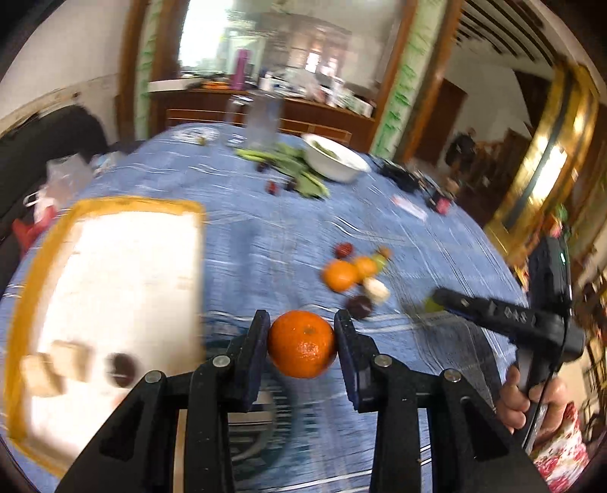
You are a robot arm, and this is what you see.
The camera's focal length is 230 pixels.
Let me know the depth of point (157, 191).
301 mm
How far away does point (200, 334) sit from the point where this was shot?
177 mm
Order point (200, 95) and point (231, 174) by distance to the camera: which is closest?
point (231, 174)
